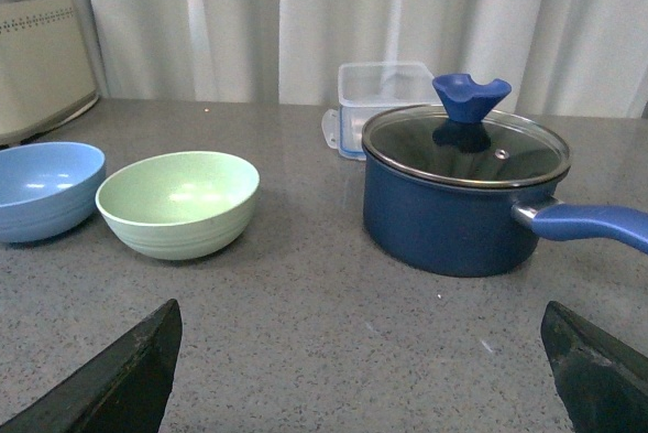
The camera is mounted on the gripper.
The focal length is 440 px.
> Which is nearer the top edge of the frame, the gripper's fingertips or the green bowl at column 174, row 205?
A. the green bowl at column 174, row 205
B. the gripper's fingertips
A.
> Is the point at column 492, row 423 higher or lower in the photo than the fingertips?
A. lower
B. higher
A.
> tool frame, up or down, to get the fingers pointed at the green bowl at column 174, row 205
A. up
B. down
B.
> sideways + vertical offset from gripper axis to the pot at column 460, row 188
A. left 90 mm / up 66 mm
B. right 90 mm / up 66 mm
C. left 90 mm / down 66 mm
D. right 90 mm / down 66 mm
D.
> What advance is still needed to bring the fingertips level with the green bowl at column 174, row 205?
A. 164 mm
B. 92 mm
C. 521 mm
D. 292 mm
D.
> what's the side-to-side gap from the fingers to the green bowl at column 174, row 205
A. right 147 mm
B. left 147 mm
B.
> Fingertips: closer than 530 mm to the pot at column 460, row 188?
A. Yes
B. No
A.
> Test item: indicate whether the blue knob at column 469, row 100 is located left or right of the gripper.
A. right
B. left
A.
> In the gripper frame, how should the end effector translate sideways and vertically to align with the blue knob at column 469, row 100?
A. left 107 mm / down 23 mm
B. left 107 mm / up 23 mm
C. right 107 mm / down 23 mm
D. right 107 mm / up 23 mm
C.
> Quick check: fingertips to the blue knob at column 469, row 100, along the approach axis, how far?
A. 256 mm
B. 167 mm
A.
